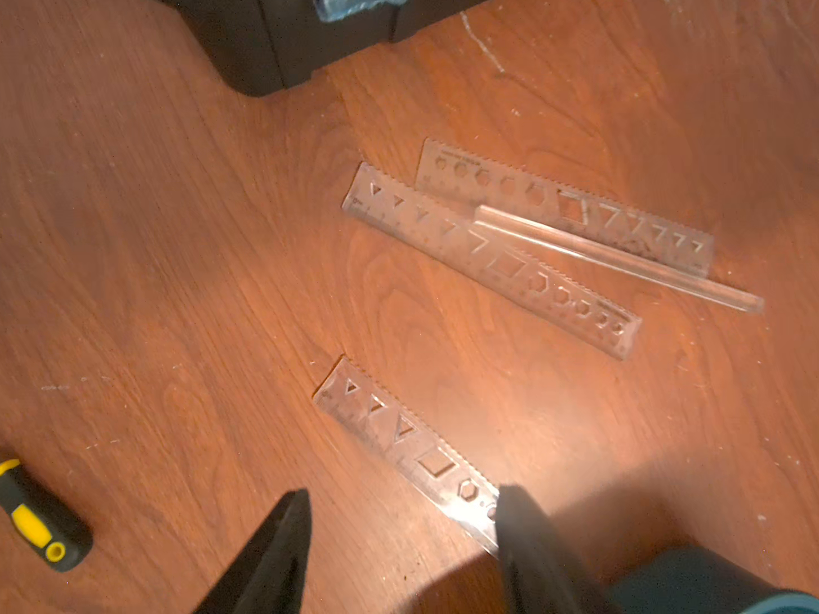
**Question:** If the single ruler seen at (400, 442) slid steadily rightward across the picture while the small screwdriver seen at (26, 514) stayed put, would their side-to-side gap shrink at first?
**Answer:** No.

**Question:** Poking the small screwdriver seen at (26, 514) so it moves toward the image's vertical centre line: right or left side?
**Answer:** Left.

